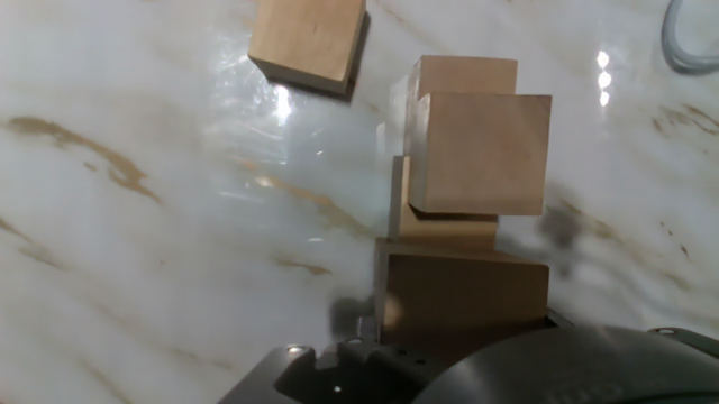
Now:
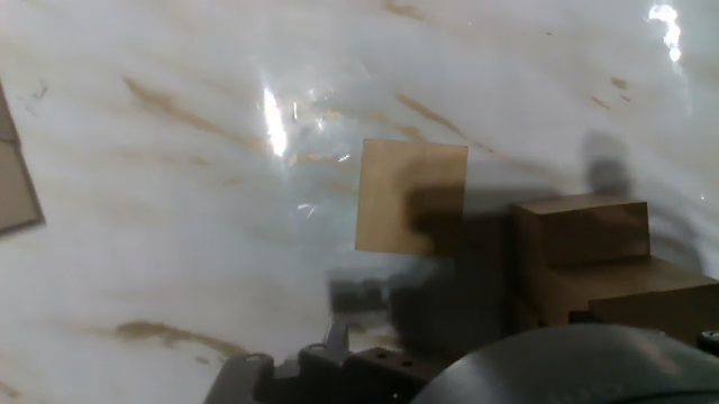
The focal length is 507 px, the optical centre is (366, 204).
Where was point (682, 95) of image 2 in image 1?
out of view
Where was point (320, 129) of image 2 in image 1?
out of view
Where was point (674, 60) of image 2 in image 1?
out of view
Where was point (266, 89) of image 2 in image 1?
out of view
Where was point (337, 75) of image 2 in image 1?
out of view
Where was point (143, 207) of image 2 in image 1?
out of view
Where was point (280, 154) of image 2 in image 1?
out of view
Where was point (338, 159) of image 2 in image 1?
out of view
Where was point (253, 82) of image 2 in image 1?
out of view
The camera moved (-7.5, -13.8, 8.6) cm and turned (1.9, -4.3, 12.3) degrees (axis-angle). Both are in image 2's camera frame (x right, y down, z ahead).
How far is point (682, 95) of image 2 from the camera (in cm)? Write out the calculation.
Match in image 1: out of view, so can't triangulate
Estimated depth ≈ 26.9 cm
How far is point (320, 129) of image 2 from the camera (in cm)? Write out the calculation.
Match in image 1: out of view, so can't triangulate
Estimated depth ≈ 26.5 cm
